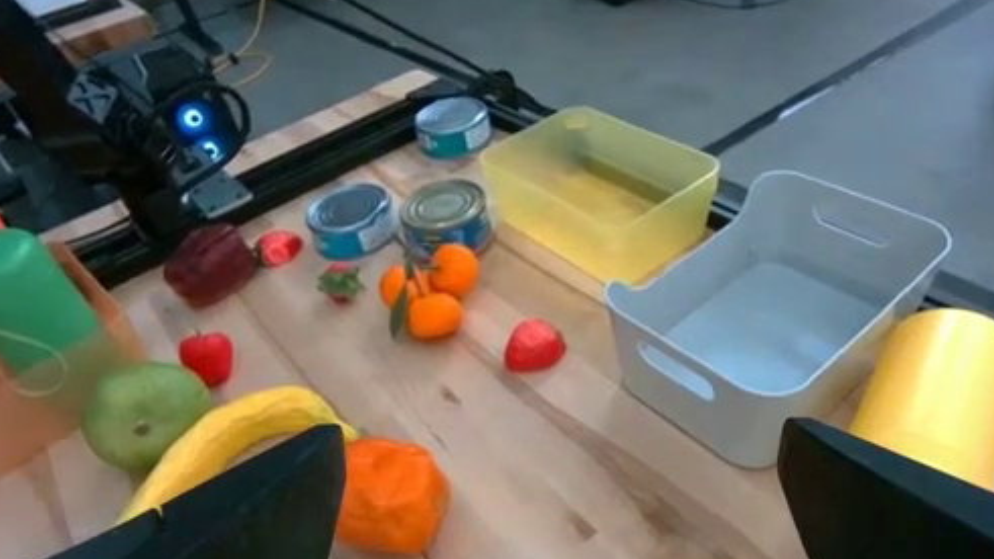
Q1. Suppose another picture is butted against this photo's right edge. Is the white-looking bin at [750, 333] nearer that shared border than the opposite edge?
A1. yes

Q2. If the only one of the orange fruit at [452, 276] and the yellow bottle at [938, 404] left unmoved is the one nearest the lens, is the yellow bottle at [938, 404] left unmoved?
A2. yes

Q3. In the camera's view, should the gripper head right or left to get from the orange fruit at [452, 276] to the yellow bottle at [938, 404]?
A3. right

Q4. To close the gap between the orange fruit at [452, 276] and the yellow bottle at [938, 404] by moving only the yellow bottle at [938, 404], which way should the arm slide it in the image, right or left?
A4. left

